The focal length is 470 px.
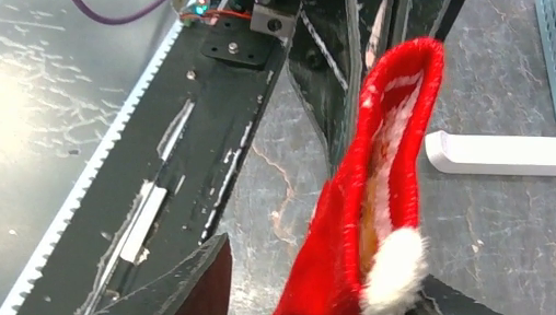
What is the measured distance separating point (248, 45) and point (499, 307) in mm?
345

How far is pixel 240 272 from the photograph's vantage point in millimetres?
370

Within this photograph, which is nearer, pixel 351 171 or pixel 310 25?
pixel 351 171

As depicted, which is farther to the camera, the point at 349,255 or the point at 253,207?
the point at 253,207

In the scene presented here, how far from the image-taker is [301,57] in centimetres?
19.0

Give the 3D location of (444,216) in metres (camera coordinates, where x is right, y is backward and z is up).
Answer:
(0.141, -0.390, -0.049)

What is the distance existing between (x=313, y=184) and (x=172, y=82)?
0.183 m

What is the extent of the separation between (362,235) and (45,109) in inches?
17.72

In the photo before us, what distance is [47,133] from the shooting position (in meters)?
0.457

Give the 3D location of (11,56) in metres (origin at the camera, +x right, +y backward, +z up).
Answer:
(-0.279, -0.519, 0.105)

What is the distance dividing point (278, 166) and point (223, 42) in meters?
0.163

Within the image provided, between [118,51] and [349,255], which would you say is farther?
[118,51]

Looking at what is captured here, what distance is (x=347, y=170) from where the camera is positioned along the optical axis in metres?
0.106

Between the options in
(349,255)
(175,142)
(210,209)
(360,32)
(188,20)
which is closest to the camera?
(349,255)

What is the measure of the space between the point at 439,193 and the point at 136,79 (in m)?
0.316

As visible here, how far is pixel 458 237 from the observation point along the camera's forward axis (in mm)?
377

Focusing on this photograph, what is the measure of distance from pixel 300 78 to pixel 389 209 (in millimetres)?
100

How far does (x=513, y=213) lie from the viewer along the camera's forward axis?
0.388 metres

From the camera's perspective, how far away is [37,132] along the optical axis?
457 mm

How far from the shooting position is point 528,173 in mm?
405

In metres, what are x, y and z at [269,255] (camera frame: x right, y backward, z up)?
(-0.006, -0.377, -0.079)

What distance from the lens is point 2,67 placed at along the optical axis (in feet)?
1.675

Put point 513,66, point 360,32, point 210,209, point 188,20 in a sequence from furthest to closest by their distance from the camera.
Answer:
point 188,20 → point 513,66 → point 210,209 → point 360,32
